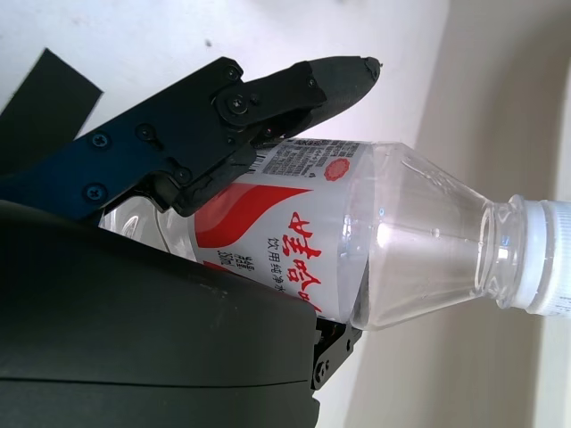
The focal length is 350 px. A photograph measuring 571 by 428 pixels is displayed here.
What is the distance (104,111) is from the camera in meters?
0.182

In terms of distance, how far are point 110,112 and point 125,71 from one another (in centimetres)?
2.5

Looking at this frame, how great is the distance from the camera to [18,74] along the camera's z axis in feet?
0.497

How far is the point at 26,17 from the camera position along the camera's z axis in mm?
154

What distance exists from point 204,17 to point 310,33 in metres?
0.146

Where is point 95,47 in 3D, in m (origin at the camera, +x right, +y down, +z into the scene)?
(-0.100, -0.084, 0.175)

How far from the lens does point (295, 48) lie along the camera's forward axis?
12.87 inches

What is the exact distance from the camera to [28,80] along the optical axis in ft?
0.507

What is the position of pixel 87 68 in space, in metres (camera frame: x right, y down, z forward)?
(-0.102, -0.073, 0.173)

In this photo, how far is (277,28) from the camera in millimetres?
300

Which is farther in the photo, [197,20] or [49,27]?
[197,20]

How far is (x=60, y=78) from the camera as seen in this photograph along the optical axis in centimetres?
16.4

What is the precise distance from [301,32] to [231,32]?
4.03 inches

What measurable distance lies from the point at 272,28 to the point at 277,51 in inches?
0.69

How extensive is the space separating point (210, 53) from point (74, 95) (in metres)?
0.101

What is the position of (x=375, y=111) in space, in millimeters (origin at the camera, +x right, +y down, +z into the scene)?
(122, -154, 520)

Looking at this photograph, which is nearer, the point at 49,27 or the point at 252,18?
the point at 49,27

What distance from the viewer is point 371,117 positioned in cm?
50.8

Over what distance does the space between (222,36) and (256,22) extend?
0.045 metres

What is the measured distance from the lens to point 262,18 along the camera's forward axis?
0.283 meters
